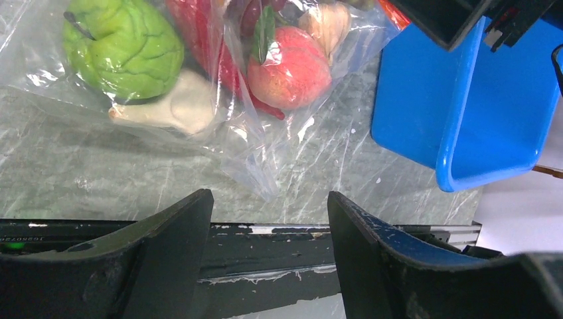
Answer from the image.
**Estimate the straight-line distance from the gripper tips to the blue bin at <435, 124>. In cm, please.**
24.1

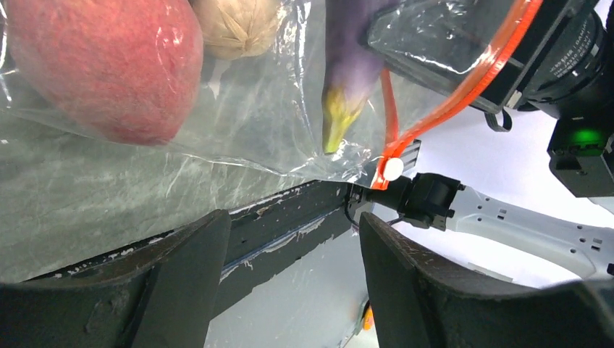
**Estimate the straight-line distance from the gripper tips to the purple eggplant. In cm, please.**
7.5

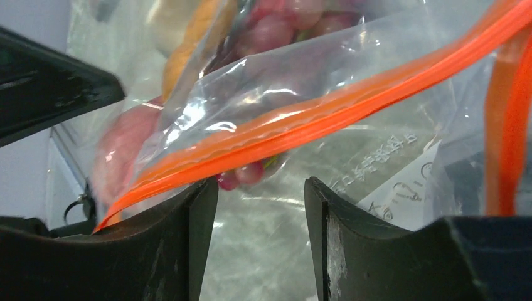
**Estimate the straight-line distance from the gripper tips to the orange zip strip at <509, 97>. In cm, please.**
11.7

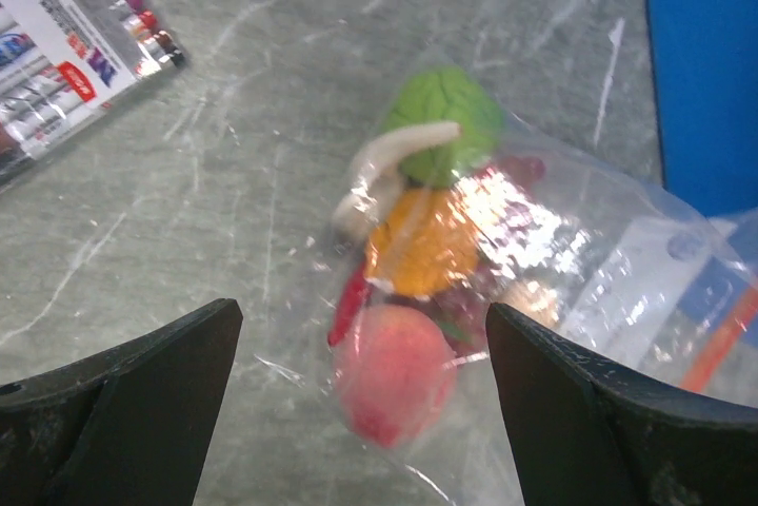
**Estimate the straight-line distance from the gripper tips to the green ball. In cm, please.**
15.4

